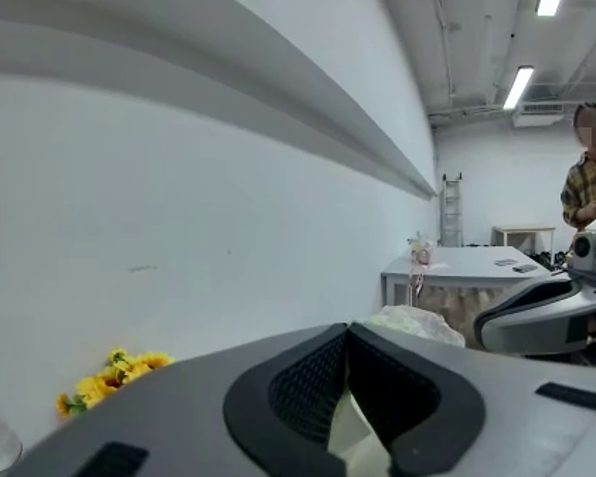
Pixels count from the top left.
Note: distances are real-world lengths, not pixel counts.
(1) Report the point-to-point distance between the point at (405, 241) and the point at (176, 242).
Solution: 1.82 m
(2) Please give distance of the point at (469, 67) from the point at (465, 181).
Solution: 2.31 m
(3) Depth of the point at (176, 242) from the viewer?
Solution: 0.38 m
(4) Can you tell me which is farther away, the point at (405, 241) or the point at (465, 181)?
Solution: The point at (465, 181)
